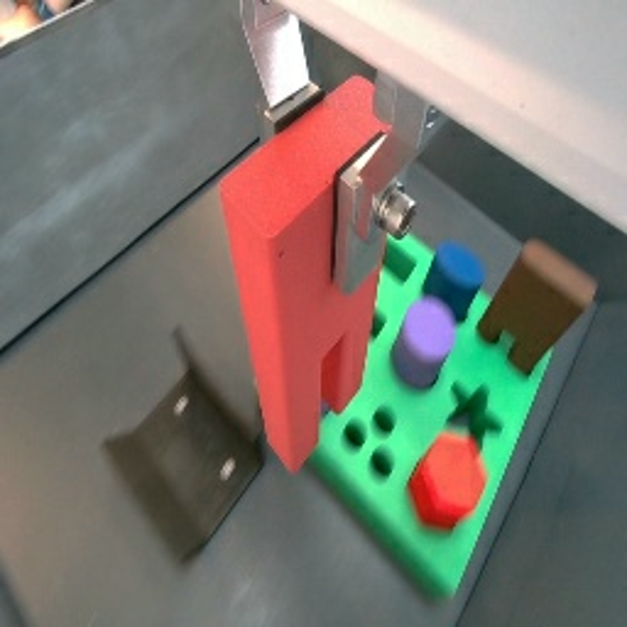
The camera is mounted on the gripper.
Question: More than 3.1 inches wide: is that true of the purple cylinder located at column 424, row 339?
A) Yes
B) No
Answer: B

